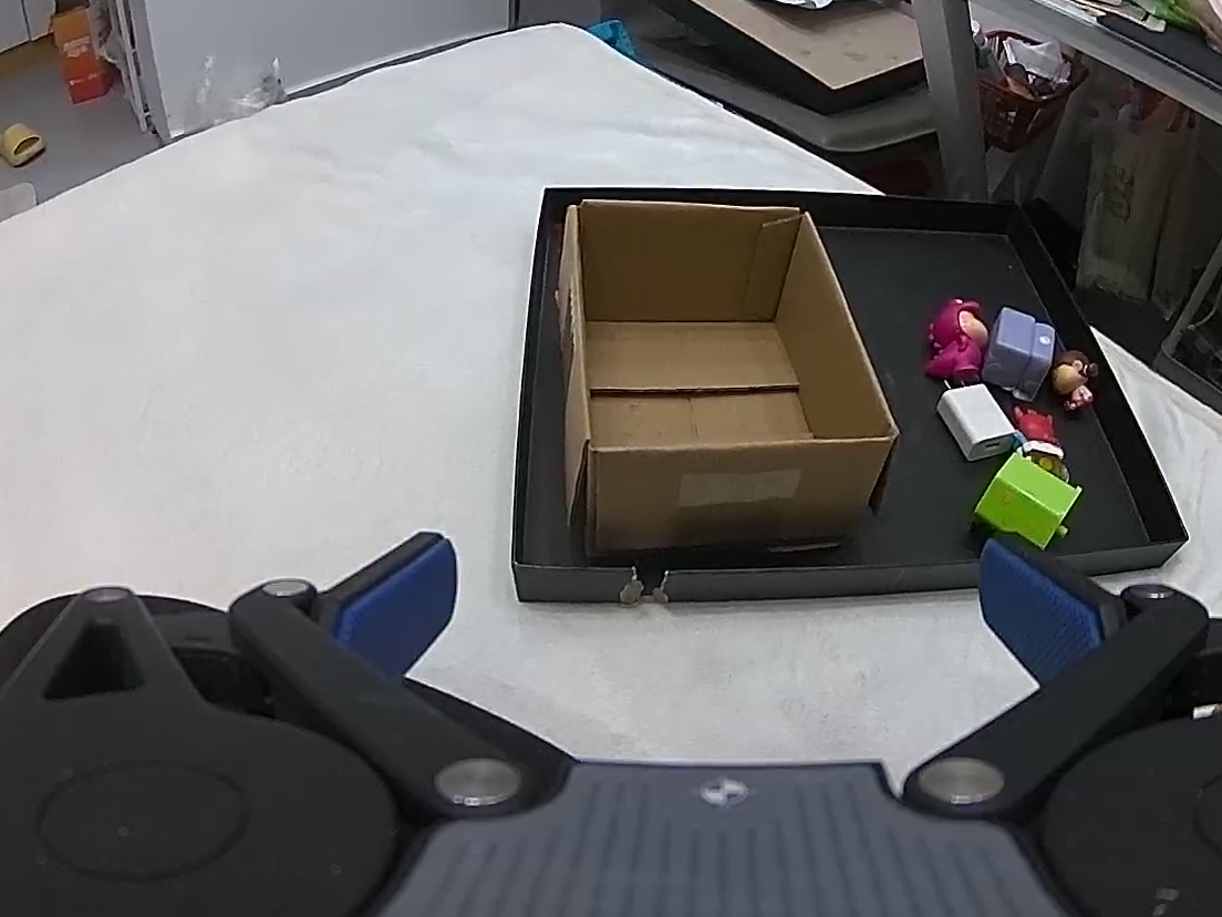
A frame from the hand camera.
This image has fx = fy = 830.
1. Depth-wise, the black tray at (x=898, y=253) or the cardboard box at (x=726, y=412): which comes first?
The cardboard box.
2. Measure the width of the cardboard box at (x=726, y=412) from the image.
16.3 centimetres.
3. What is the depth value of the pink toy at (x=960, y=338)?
57.1 centimetres.
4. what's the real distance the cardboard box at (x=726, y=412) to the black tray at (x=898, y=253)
24.5 centimetres.
